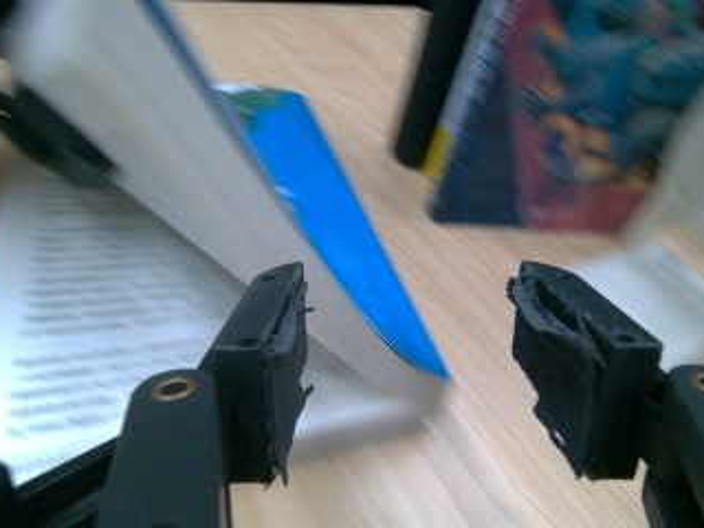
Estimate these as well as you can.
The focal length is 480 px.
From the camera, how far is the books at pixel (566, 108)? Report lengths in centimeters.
26.9 centimeters.
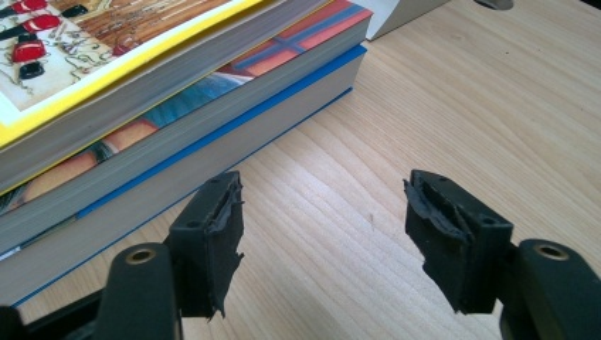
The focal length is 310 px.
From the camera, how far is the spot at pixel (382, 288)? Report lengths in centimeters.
15.0 centimeters.
